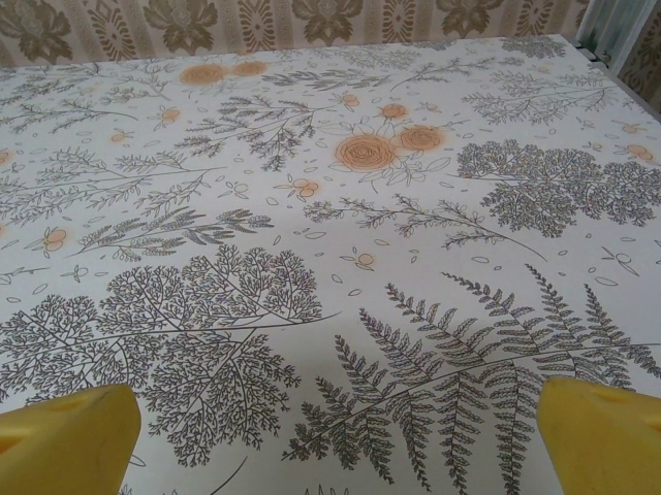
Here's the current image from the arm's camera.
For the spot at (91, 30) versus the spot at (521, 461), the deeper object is the spot at (91, 30).
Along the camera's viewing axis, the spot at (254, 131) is 0.291 metres out.
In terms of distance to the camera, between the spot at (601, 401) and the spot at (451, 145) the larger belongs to the spot at (451, 145).
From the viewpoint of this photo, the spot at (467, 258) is 0.208 metres away.
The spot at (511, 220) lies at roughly 0.225 metres from the camera.
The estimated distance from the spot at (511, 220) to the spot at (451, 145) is 0.074 metres.
